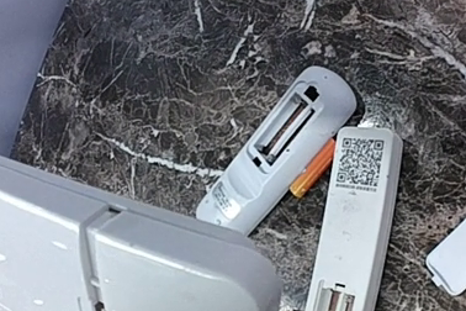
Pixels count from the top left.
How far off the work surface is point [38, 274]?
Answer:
about 18.8 centimetres
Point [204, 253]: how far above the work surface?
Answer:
about 17.7 centimetres
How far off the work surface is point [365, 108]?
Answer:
about 0.0 centimetres
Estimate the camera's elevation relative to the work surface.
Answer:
about 23.3 centimetres
